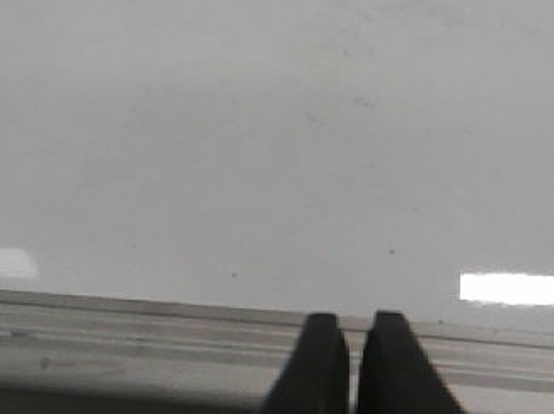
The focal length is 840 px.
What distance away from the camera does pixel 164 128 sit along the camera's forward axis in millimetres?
196

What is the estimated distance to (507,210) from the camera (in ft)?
0.596

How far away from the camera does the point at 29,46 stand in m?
0.203

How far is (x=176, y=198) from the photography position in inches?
7.65

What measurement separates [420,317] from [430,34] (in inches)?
2.51

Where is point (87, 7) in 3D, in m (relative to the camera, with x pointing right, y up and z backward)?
(-0.045, 0.047, -0.202)

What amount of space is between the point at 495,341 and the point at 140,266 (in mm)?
80

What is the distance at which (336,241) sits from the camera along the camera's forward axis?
187mm

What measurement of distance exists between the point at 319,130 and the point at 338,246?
26 millimetres

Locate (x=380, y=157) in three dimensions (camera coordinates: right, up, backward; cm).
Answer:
(2.3, 1.1, -18.7)

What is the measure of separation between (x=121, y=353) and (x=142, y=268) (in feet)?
0.062

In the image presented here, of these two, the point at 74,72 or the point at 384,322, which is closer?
the point at 384,322

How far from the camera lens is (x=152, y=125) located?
19.7cm

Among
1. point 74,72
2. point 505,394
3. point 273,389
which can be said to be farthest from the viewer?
point 74,72

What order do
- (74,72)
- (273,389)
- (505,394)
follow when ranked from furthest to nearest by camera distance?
(74,72) → (505,394) → (273,389)

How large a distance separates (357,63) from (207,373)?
3.01 inches

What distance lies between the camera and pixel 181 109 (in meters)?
0.196

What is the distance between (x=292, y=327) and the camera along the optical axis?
188 mm

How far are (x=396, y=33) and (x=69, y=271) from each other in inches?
3.61

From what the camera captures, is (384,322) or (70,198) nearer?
(384,322)

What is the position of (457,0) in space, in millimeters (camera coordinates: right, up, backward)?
(41, 47, -187)

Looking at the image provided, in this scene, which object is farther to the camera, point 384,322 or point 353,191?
point 353,191

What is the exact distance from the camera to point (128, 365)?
192 millimetres
